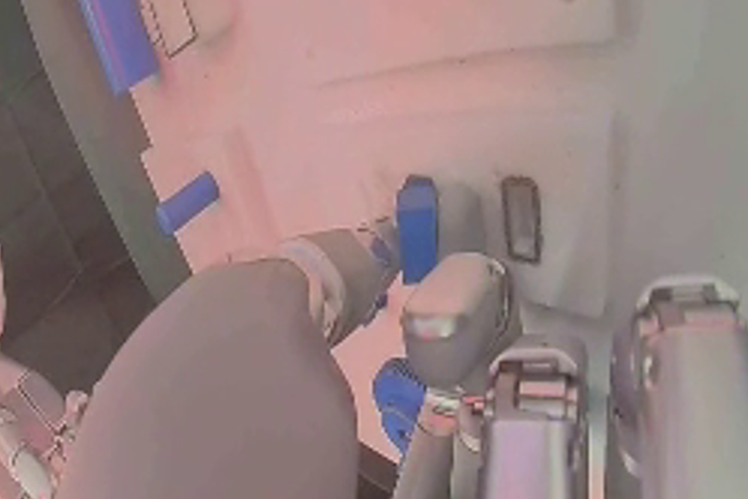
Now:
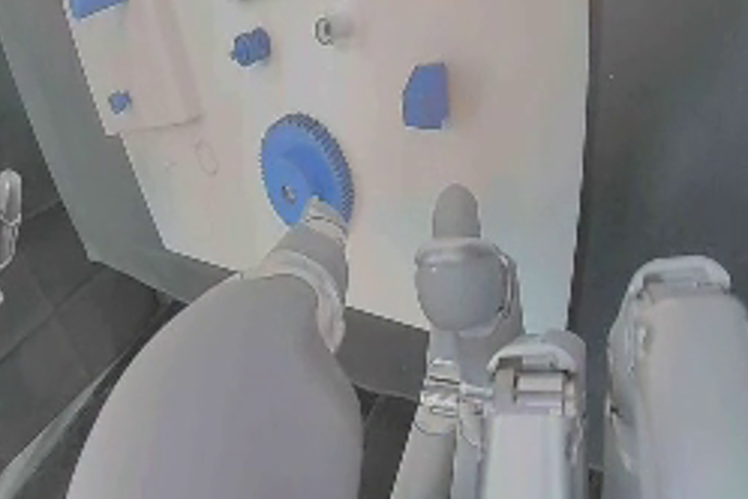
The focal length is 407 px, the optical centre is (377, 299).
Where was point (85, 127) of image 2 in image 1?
[169, 249]
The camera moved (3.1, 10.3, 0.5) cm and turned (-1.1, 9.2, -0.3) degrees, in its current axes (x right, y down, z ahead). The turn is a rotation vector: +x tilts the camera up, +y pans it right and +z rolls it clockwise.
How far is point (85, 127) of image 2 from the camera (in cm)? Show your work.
In image 1: (169, 249)
Lens distortion: too large to triangulate
Estimated depth ≈ 38.3 cm
